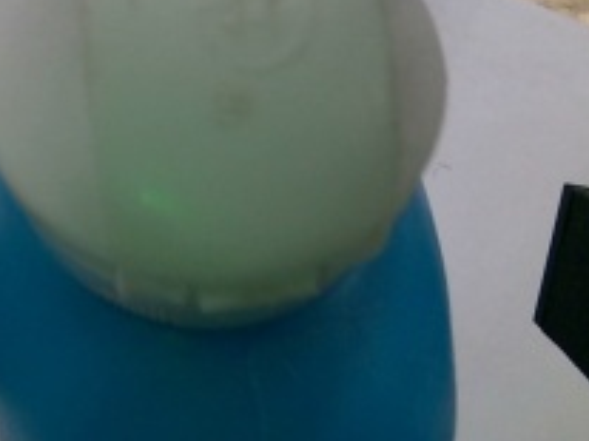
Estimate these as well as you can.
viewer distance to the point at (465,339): 23.9 centimetres.
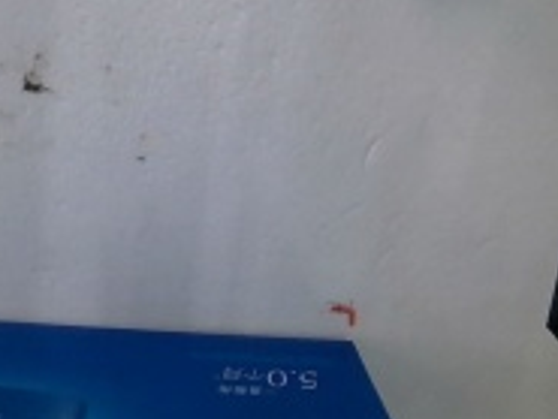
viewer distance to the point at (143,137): 21.6 centimetres.
